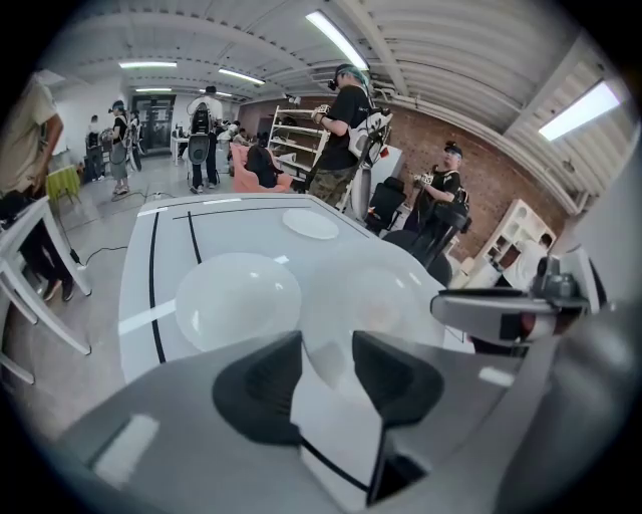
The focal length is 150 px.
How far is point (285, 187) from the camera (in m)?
1.80
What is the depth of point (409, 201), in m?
2.59
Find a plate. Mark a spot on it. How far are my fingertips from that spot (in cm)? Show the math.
Where the fingertips would meet: pixel (336, 326), depth ≈ 11.0 cm
Plate: pixel (304, 222), depth ≈ 39.1 cm
Ahead = object depth - fingertip depth = 39.1 - 11.0 = 28.1 cm
Right of the fingertips ≈ -6.4 cm
Down from the fingertips ≈ -14.4 cm
Distance = sqrt(ahead^2 + right^2 + down^2) = sqrt(28.1^2 + (-6.4)^2 + (-14.4)^2) = 32.2 cm
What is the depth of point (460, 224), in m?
0.26
